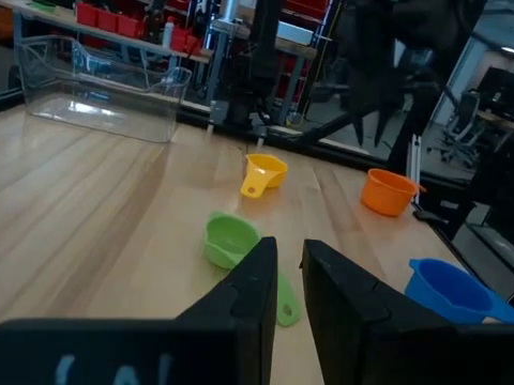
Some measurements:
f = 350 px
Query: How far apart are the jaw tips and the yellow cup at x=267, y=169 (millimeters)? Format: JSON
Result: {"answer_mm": 419}
